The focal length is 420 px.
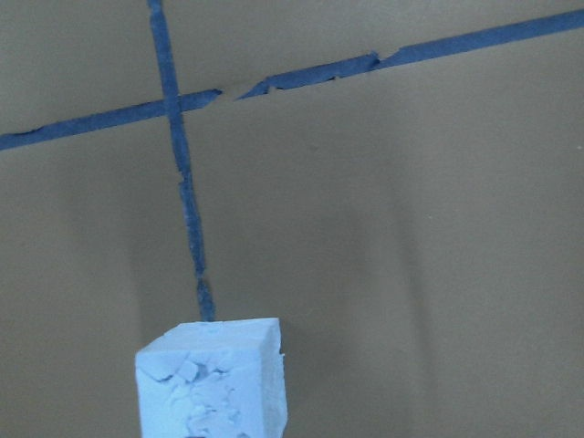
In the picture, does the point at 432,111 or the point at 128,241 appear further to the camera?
the point at 128,241

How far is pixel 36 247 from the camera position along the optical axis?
27.3 cm

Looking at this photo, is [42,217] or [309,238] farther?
[42,217]

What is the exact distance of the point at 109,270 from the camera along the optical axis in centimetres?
26.6

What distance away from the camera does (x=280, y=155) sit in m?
0.25

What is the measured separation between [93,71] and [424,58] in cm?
20.4

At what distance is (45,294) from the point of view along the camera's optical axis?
0.27 m

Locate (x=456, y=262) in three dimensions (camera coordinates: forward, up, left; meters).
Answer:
(0.241, -0.026, -0.094)

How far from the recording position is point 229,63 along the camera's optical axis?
0.26 metres

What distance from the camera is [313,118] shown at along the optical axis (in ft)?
0.82

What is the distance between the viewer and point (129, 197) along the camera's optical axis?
0.27m

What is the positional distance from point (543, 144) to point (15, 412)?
36.5cm

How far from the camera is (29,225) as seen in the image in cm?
27.3

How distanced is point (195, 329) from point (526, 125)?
0.22 metres

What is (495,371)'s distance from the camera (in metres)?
0.24

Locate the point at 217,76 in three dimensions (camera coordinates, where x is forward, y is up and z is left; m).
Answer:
(0.258, 0.086, 0.046)

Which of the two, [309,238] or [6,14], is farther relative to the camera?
[6,14]

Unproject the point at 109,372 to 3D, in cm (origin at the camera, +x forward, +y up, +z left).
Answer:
(26.7, -9.8, 11.6)

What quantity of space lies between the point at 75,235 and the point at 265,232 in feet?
0.41

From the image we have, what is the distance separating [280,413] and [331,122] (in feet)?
0.55

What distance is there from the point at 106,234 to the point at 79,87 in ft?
0.32
